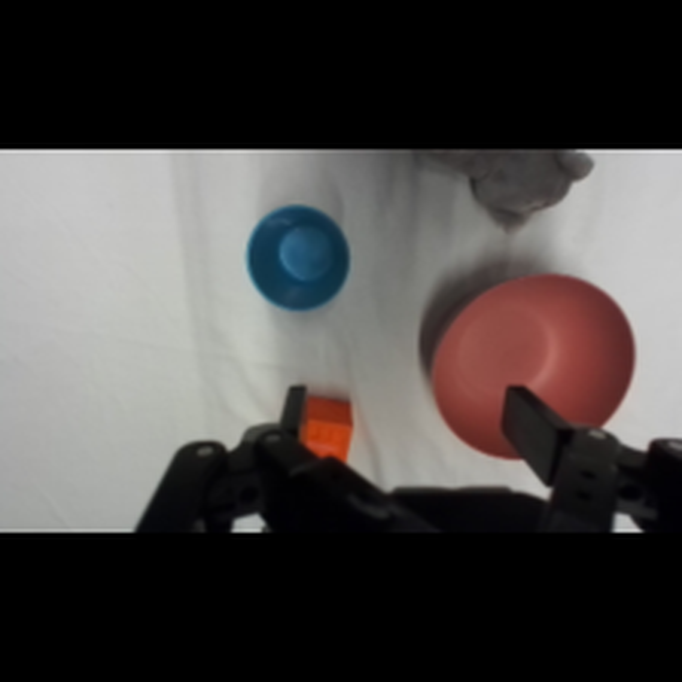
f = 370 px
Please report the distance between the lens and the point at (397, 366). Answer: 38.4 cm
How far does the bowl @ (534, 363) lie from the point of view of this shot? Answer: 37.9 cm
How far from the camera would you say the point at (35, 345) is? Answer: 38.3 cm
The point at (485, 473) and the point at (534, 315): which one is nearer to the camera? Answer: The point at (534, 315)
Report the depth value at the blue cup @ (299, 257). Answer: 35.2 cm
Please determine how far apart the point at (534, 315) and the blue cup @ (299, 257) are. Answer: 23.7 cm
